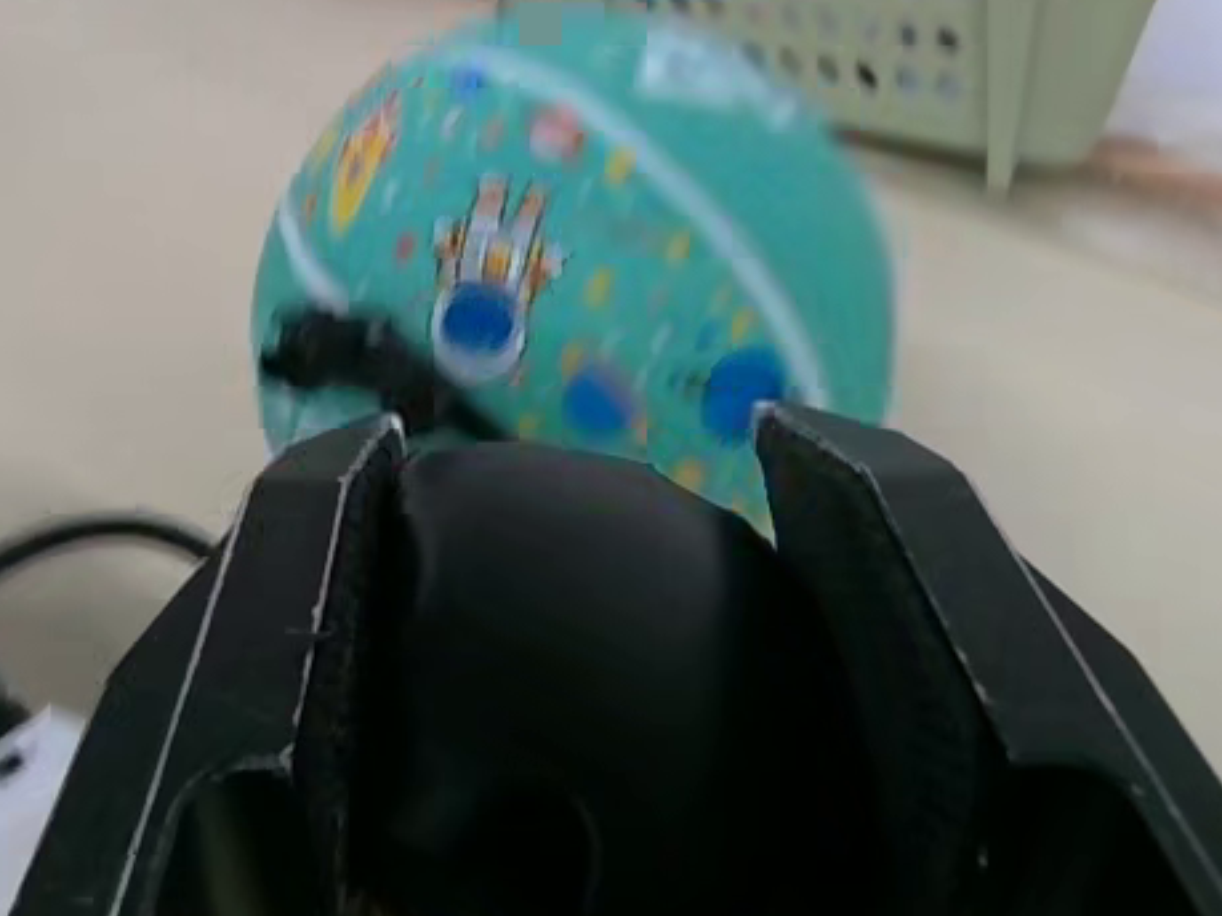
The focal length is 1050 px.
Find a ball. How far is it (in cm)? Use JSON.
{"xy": [621, 232], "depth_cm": 22.1}
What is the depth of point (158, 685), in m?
0.061
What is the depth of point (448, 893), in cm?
6.4
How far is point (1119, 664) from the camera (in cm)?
6.0
